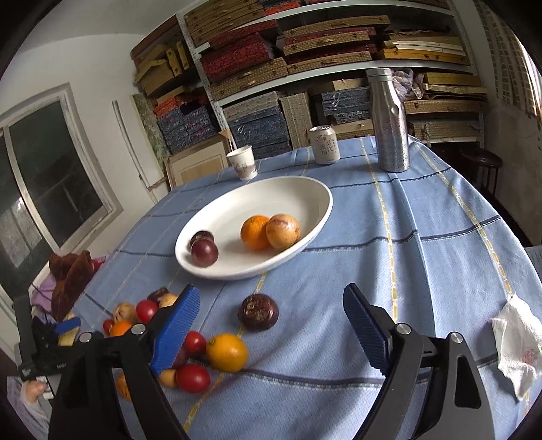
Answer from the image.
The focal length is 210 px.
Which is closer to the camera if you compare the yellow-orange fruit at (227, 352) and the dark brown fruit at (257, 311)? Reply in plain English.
The closer one is the yellow-orange fruit.

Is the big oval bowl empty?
No, it holds some fruit.

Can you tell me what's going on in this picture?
A gripper with blue-tipped black fingers is over a table with a blue cloth, where assorted fruits lie scattered near a white oval bowl holding a few more, with shelves of baskets and boxes behind.

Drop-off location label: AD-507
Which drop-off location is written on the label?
The drop-off location is AD-507.

